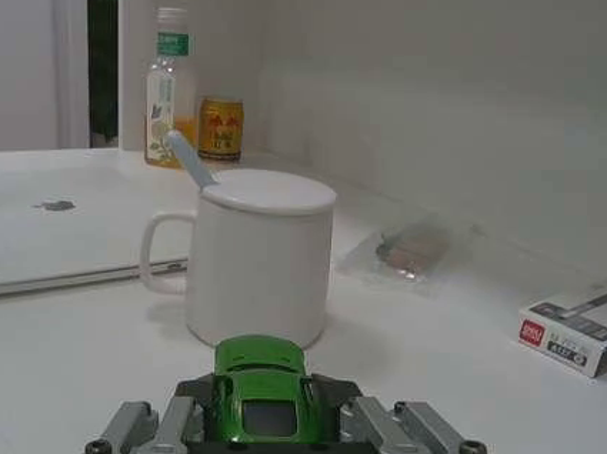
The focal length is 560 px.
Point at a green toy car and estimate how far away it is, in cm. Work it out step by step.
Pixel: (259, 394)
Edge pixels: (214, 389), (310, 389)
Size in the image = 310 - 214 = 96 px
True size ~ 3.3 cm
Depth = focal length * true size / size in the image = 560 * 3.3 / 96 = 19.2 cm
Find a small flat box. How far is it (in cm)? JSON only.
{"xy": [602, 324], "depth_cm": 36.5}
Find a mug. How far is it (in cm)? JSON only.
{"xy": [259, 257], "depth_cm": 31.7}
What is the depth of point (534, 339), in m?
0.373
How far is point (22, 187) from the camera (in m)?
0.585
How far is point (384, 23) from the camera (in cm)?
68.1
